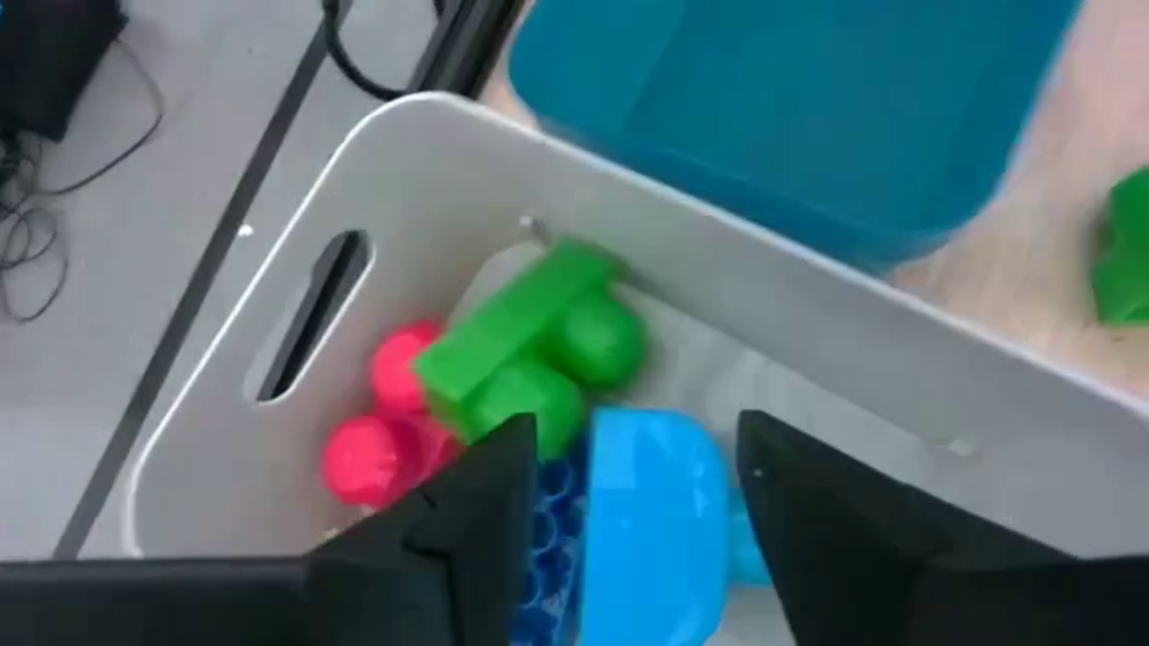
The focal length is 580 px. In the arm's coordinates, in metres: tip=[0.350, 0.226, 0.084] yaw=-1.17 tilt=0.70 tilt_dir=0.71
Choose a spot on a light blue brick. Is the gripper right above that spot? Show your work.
Light blue brick: at (650, 494)
Spot straight below the gripper: (658, 450)
Error right in the picture ≈ -0.002 m
Error up in the picture ≈ -0.010 m
Picture right, in the arm's axes = (cos(yaw), sin(yaw)) = (cos(-1.17), sin(-1.17)) = (0.390, -0.921)
Picture up, in the arm's axes = (-sin(yaw), cos(yaw)) = (0.921, 0.390)
Move = error right * picture right + error up * picture up = -0.002 * (0.390, -0.921) + (-0.010) * (0.921, 0.390) = (-0.010, -0.002) m
Goal = tip + move = (0.350, 0.226) + (-0.010, -0.002) = (0.340, 0.224) m
Length of the move = sqrt((-0.010)^2 + (-0.002)^2) = 0.010 m
Lined up (within 0.02 m)? 0.010 < 0.02, so yes
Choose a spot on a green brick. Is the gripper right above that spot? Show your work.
Green brick: at (532, 341)
Spot straight below the gripper: (658, 450)
Error right in the picture ≈ -0.034 m
Error up in the picture ≈ 0.031 m
Picture right, in the arm's axes = (cos(yaw), sin(yaw)) = (cos(-1.17), sin(-1.17)) = (0.390, -0.921)
Picture up, in the arm's axes = (-sin(yaw), cos(yaw)) = (0.921, 0.390)
Move = error right * picture right + error up * picture up = -0.034 * (0.390, -0.921) + 0.031 * (0.921, 0.390) = (0.015, 0.043) m
Goal = tip + move = (0.350, 0.226) + (0.015, 0.043) = (0.365, 0.269) m
Length of the move = sqrt(0.015^2 + 0.043^2) = 0.046 m
Lined up (within 0.02 m)? 0.046 >= 0.02, so no
